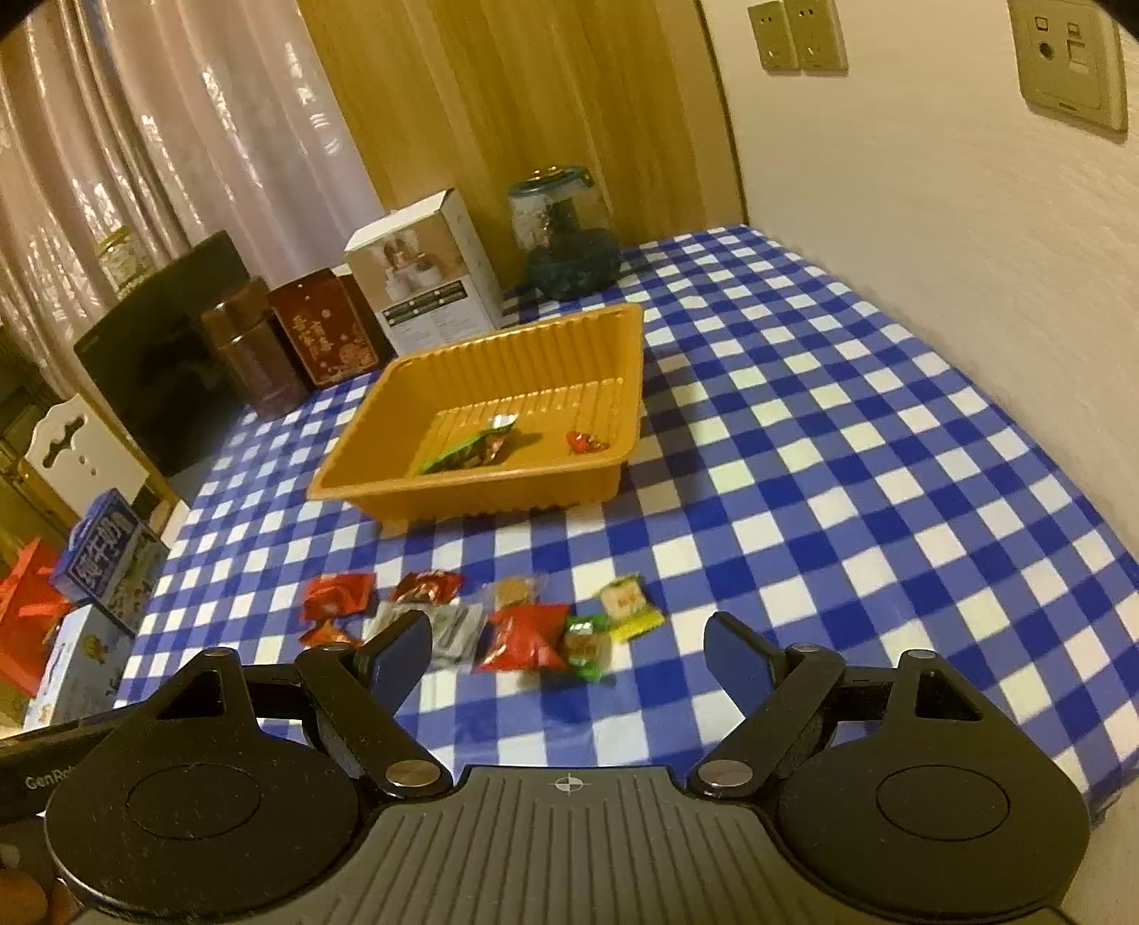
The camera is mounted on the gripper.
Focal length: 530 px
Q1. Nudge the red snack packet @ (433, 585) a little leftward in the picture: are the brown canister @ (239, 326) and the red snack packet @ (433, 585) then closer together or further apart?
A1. Closer together.

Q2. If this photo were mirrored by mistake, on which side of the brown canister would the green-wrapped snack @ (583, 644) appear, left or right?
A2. Left.

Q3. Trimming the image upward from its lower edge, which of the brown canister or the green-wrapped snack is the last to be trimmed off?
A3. The brown canister.

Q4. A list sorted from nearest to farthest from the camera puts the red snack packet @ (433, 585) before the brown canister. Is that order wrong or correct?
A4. Correct.

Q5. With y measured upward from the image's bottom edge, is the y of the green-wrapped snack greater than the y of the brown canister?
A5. No.

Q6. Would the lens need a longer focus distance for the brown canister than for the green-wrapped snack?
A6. Yes.

